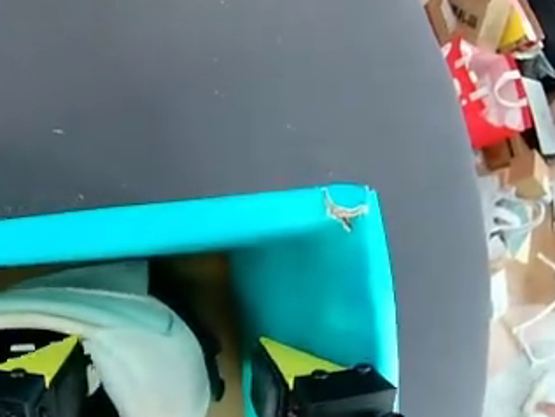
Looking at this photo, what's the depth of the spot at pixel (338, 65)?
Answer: Looking through the camera, the spot at pixel (338, 65) is about 10.2 inches away.
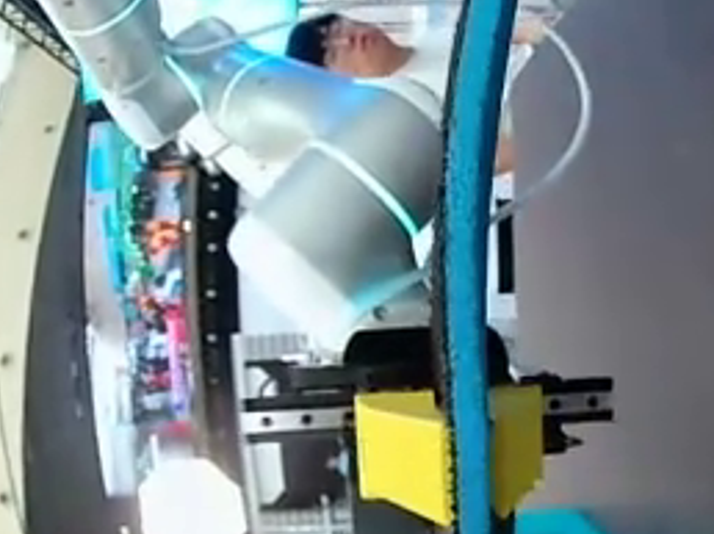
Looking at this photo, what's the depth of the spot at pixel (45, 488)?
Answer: Looking through the camera, the spot at pixel (45, 488) is about 201.8 inches away.
